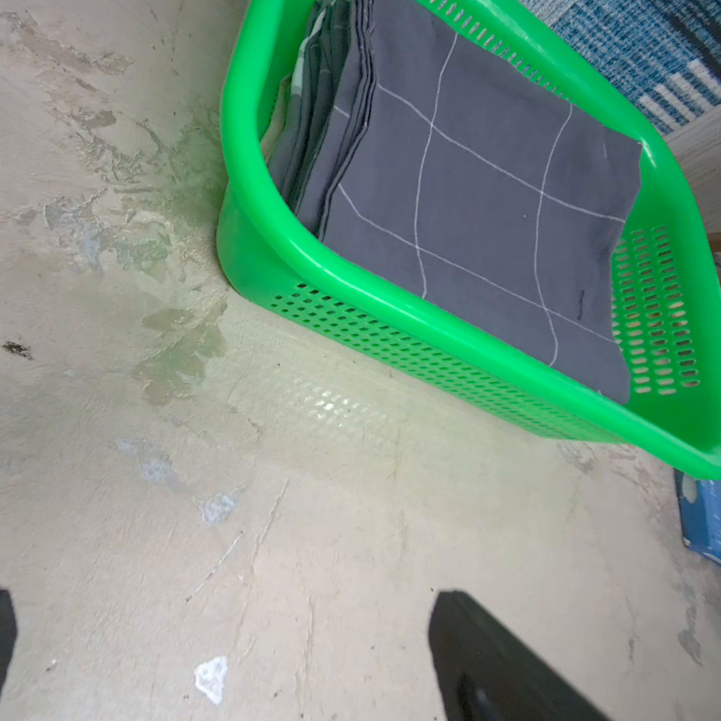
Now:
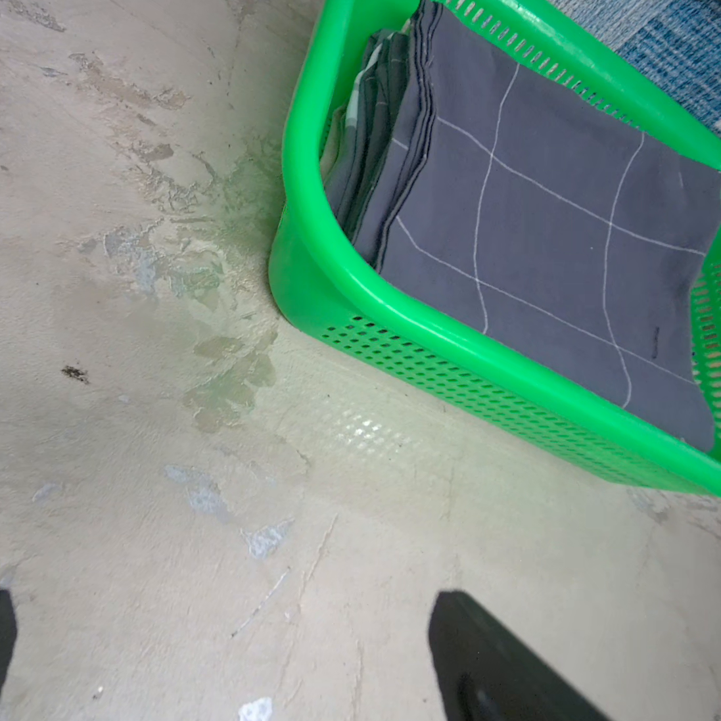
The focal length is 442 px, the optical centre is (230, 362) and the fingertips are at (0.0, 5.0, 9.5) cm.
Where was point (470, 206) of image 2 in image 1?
[411, 175]
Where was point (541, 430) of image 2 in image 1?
[478, 390]
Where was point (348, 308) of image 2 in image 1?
[292, 276]
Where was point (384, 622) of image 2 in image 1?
[334, 578]
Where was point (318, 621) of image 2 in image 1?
[271, 581]
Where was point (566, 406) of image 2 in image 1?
[499, 366]
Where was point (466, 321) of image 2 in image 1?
[407, 286]
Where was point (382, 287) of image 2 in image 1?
[324, 254]
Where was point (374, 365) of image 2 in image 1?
[322, 333]
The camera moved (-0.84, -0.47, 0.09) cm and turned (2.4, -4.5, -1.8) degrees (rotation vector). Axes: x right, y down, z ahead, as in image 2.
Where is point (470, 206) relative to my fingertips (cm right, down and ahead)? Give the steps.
Same point in image 1: (411, 175)
Lens distortion: small
Without the rotation = (411, 175) rotated by (-2.4, 4.5, 1.8) degrees = (455, 196)
Disparity in x = 455 - 470 = -15 px
Pixels from centre = 455 - 230 = 225 px
Depth = (focal length × move right - pixels from centre × move ahead) / disparity = (442 × (-0.84) - 225 × 0.09) / (-15) = (-371.28 - 20.25) / (-15) = -391.53 / (-15) = 26.1 cm
Right of the camera ≈ 14.3 cm
Down from the camera ≈ -8.7 cm
Offset = (right, down, depth) - fingertips = (14.3, -8.7, 26.1) - (0.0, 5.0, 9.5) = (14.3, -13.7, 16.6) cm
Between the fingers? no
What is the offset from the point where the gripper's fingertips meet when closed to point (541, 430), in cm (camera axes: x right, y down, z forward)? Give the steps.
Same point in image 1: (478, 390)
Lens distortion: small
Without the rotation = (478, 390) rotated by (-2.4, 4.5, 1.8) degrees = (526, 419)
Disparity in x = 526 - 541 = -15 px
Pixels from centre = 526 - 230 = 296 px
Depth = (focal length × move right - pixels from centre × move ahead) / disparity = (442 × (-0.84) - 296 × 0.09) / (-15) = (-371.28 - 26.64) / (-15) = -397.92 / (-15) = 26.5 cm
Right of the camera ≈ 18.8 cm
Down from the camera ≈ 3.8 cm
Offset = (right, down, depth) - fingertips = (18.8, 3.8, 26.5) - (0.0, 5.0, 9.5) = (18.8, -1.2, 17.0) cm
Between the fingers? no
